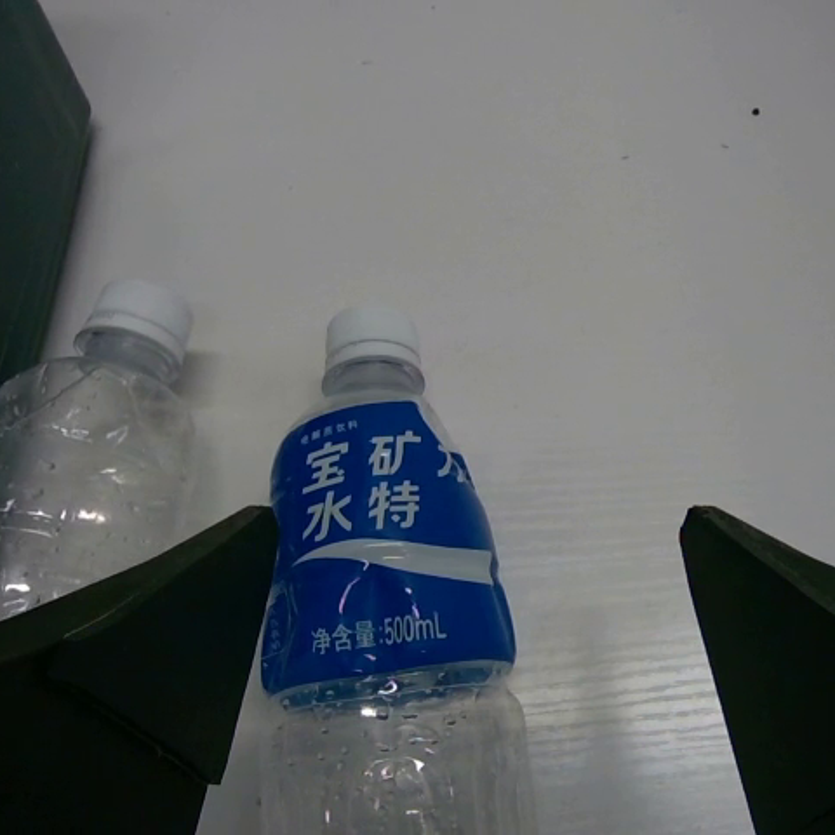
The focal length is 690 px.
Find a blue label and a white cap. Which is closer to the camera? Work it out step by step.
Blue label: pixel (387, 587), depth ≈ 15.8 cm
White cap: pixel (364, 331), depth ≈ 21.0 cm
Depths: 15.8 < 21.0
Closer: blue label
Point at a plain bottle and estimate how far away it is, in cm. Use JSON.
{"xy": [63, 491], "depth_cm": 18.0}
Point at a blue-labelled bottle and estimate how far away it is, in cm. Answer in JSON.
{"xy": [387, 642], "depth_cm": 15.4}
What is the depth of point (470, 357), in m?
0.256
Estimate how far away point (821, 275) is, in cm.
27.6
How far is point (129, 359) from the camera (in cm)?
20.9
